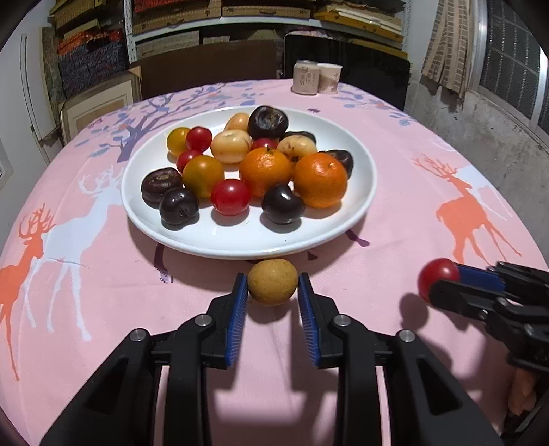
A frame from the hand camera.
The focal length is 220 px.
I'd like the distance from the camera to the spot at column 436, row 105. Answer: 106.9 cm
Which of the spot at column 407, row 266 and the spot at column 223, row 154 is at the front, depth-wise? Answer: the spot at column 407, row 266
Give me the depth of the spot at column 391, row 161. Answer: 27.2 cm
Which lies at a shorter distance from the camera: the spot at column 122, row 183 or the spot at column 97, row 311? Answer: the spot at column 97, row 311
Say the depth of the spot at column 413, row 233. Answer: 18.3 cm
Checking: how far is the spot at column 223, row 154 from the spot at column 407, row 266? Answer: 20.3 cm
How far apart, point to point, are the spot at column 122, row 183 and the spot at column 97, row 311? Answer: 11.3 cm
